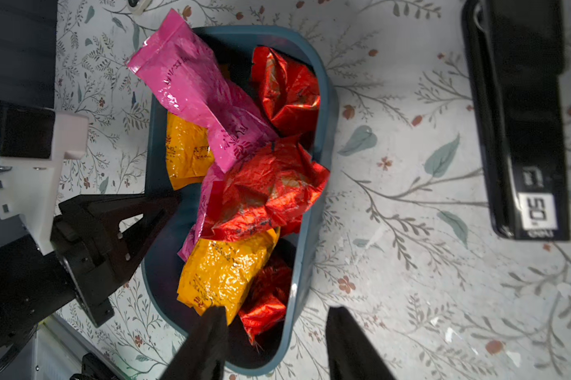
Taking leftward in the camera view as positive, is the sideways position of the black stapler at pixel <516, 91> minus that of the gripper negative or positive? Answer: negative
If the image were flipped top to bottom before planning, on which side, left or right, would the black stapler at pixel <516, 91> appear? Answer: right
